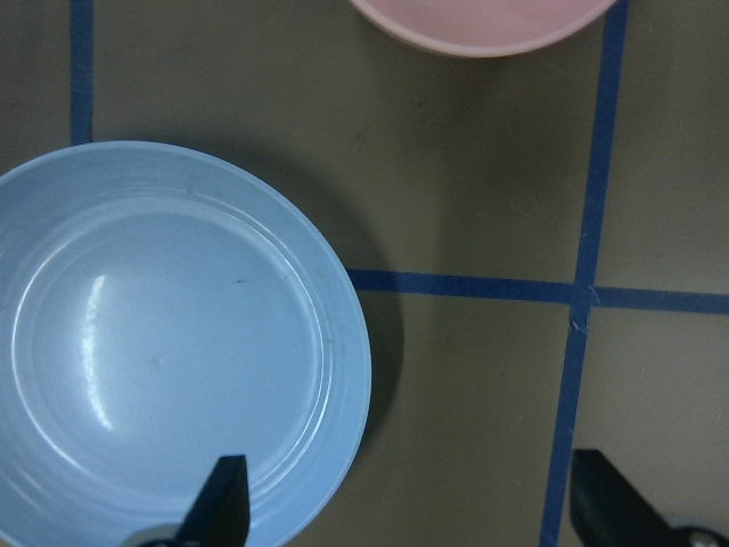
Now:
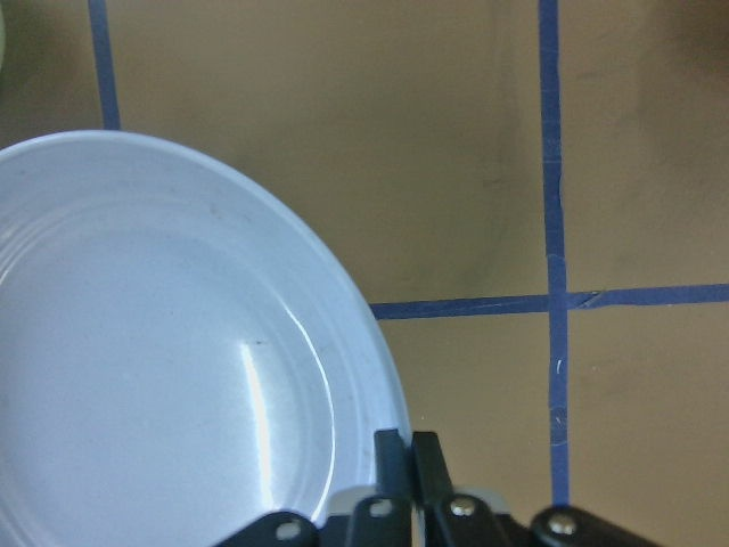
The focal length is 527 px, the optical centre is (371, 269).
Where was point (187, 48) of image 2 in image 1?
out of view
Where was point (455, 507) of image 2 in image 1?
on the gripper
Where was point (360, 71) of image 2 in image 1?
out of view
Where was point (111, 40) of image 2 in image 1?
out of view
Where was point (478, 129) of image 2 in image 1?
out of view
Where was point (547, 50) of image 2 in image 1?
out of view
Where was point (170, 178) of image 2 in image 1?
out of view
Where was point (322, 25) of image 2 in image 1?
out of view
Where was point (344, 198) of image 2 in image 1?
out of view
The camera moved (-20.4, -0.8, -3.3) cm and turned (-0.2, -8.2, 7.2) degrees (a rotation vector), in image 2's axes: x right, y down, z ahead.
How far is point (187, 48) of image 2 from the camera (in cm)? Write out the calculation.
In image 1: out of view, so can't triangulate
Depth ≈ 28.8 cm
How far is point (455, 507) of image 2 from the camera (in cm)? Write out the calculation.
In image 1: it moves with the camera, so can't triangulate
Depth ≈ 11.4 cm
